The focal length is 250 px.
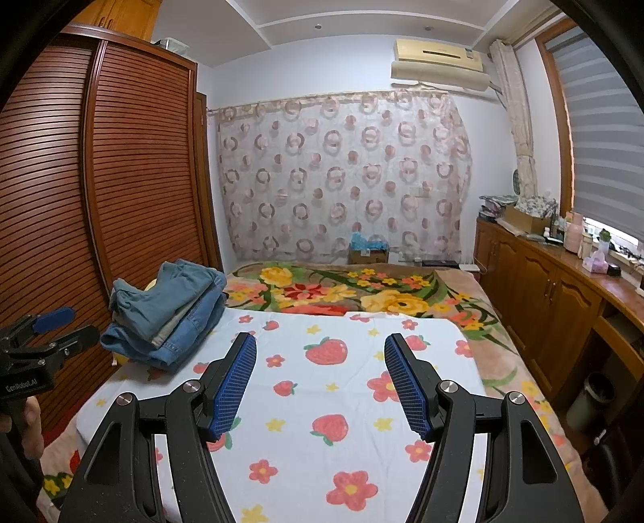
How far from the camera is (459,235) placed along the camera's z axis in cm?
191.1

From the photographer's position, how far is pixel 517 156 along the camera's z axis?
1.403m

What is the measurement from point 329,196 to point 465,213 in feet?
3.792

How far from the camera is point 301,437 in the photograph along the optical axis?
11.79 inches

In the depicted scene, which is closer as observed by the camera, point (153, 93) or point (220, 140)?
point (153, 93)

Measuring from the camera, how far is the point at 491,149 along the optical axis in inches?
62.31

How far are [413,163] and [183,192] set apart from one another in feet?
5.431

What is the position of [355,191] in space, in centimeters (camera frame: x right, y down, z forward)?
(28.5, -70.2, 198.4)

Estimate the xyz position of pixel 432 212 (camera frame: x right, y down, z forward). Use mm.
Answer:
(916, -536, 1899)

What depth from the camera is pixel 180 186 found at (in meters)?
1.078

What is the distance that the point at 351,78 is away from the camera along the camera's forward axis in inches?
63.36

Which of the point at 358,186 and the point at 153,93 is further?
the point at 358,186

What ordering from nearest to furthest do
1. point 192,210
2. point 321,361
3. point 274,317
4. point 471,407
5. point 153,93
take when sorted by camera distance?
point 471,407 → point 321,361 → point 274,317 → point 153,93 → point 192,210

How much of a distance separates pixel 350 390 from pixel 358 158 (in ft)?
6.221

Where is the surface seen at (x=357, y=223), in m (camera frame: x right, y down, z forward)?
(0.311, -0.449, 2.081)

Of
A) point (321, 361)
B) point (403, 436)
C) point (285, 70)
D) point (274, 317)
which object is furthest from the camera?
point (285, 70)

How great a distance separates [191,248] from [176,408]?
1328mm

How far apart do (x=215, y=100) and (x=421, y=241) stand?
7.419ft

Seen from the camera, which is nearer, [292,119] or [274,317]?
[274,317]

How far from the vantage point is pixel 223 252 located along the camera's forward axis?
7.600 ft

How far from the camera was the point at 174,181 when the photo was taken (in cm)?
102.9

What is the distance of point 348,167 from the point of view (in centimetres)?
192.2

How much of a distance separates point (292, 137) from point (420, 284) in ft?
5.018
